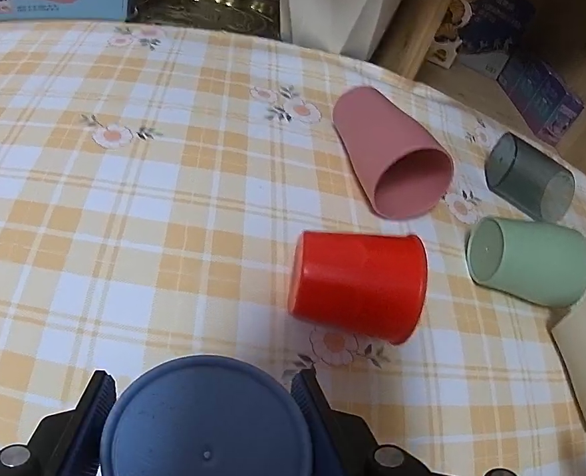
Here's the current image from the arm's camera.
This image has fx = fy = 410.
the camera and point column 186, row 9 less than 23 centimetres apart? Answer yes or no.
no

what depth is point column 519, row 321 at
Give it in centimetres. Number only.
31.0

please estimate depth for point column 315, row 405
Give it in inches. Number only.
3.8

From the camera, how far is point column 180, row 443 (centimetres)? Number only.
7.9

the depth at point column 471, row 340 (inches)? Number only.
10.9

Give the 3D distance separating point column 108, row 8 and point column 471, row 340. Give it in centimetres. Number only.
56.2

